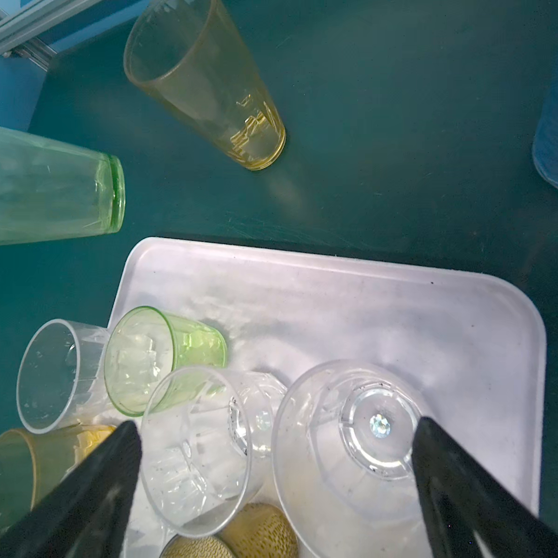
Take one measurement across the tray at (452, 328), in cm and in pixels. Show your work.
Physical size ≈ 35.3 cm
Opposite edges: (155, 237), (543, 407)
Size in pixels = √((543 − 155)² + (407 − 237)²) = 424 px
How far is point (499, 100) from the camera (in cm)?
23.6
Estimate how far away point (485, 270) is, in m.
0.21
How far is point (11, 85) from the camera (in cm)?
60.5
